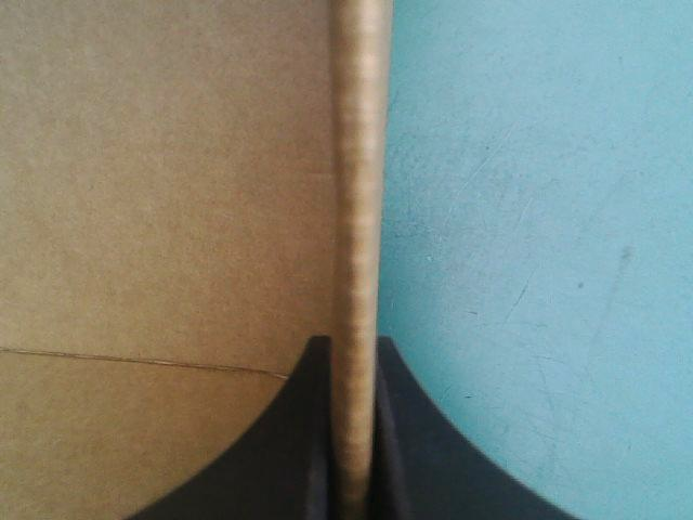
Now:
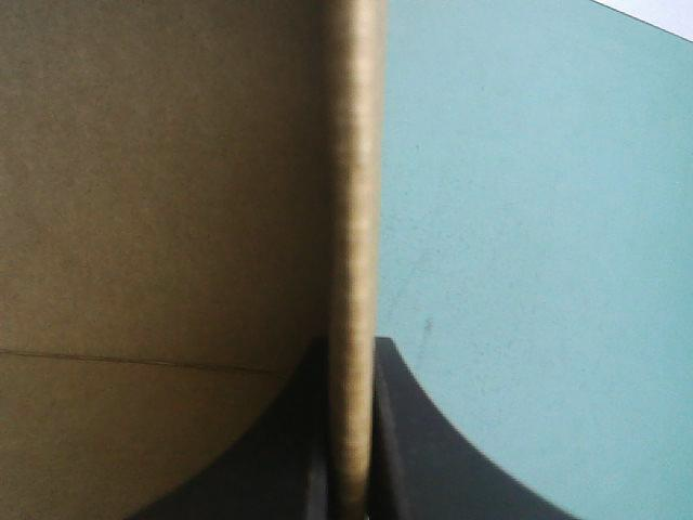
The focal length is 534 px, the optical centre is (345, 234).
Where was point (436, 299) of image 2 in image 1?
[638, 226]
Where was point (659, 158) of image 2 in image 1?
out of view
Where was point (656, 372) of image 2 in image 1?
out of view
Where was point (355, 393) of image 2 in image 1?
moved
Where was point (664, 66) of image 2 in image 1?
out of view
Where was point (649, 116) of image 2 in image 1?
out of view
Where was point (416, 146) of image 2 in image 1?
[619, 58]
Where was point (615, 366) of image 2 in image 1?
out of view
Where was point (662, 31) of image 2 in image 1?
out of view
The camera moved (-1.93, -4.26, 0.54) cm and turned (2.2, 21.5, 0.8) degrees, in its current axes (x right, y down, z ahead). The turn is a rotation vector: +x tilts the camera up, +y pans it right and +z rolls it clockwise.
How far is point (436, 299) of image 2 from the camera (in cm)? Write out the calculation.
Match in image 1: (638, 226)
Lens distortion: small
With the camera's turn undone = (638, 226) rotated by (-2.2, -21.5, -0.8) degrees = (413, 244)
Parallax in y = 244 - 299 = -55 px
Pixels from centre = 244 - 234 = 10 px
Depth = (focal length · move down - pixels from centre · move ahead) / parallax = (534 · (-4.26) - 10 · 0.54) / (-55) = (-2274.84 - 5.4) / (-55) = -2280.24 / (-55) = 41.5 cm
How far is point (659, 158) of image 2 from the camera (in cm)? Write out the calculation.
Match in image 1: out of view, so can't triangulate
Estimated depth ≈ 50.4 cm
